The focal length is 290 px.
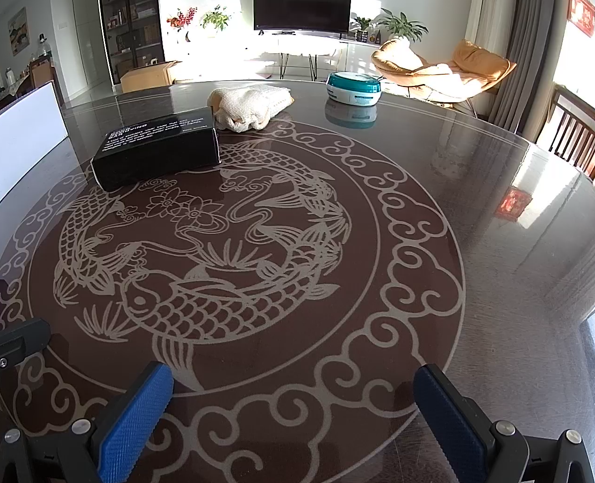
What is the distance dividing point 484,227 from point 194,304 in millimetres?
204

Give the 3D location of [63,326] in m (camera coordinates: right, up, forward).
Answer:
(-0.130, -0.042, 0.115)

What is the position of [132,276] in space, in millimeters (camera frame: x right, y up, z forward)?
(-92, -17, 141)

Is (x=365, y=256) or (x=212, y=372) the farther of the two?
(x=365, y=256)

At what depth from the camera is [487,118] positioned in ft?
6.428

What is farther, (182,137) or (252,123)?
(252,123)

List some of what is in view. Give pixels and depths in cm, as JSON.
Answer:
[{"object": "cream knitted cloth", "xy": [251, 102], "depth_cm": 23.7}, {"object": "round teal-and-white container", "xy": [354, 87], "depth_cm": 32.1}]

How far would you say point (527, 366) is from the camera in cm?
10.9

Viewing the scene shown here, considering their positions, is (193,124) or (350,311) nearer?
(350,311)

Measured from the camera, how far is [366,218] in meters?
0.180

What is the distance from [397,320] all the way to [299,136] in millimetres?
194

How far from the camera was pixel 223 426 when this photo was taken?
0.302 feet

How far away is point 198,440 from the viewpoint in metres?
0.087

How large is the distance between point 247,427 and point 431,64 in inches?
69.22

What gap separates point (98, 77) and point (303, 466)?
4595mm

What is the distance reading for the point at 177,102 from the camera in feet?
1.176

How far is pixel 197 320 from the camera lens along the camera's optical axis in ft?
0.410

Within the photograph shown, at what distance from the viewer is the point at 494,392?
0.101m
